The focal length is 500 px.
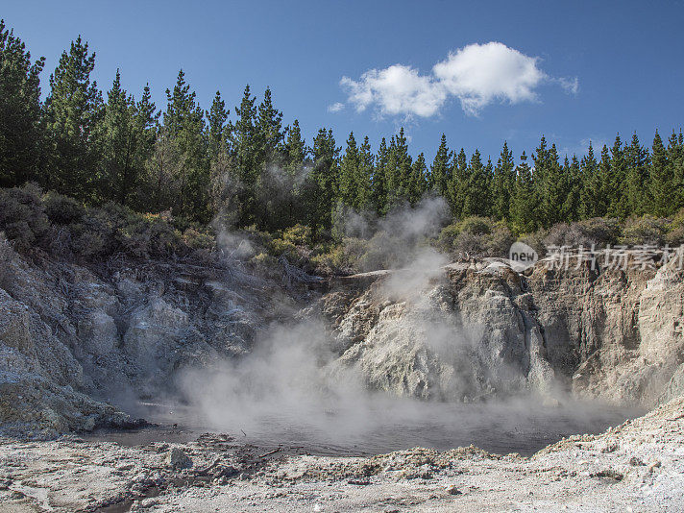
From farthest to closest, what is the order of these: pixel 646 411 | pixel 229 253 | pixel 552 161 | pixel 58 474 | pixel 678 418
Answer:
pixel 552 161, pixel 229 253, pixel 646 411, pixel 678 418, pixel 58 474

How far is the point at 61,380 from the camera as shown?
1216 cm

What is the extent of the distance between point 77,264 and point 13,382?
720 cm

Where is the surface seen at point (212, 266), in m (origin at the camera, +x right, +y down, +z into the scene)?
(-4.85, 0.38, 18.70)

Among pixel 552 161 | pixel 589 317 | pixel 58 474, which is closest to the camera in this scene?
pixel 58 474

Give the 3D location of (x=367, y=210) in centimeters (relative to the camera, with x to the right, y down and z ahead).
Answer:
(149, -268, 2929)

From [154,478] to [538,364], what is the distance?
12397 mm

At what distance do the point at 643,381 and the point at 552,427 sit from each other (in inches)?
161

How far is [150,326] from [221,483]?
9234 millimetres

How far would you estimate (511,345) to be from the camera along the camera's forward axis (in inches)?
641

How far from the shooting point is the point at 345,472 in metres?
8.06

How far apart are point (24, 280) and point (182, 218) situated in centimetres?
847

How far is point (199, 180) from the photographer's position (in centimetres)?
2590

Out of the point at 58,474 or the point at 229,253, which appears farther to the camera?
the point at 229,253

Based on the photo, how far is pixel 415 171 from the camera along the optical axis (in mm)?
35229

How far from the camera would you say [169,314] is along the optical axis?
16.2 m

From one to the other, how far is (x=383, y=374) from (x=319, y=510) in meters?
9.91

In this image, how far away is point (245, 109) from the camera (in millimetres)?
30704

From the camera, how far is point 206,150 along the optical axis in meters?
28.4

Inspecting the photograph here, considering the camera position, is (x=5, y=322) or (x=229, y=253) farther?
(x=229, y=253)

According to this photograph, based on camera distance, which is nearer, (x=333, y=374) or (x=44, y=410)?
(x=44, y=410)

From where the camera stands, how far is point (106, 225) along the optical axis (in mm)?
17747

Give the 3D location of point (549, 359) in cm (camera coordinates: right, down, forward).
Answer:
(671, 333, 1616)
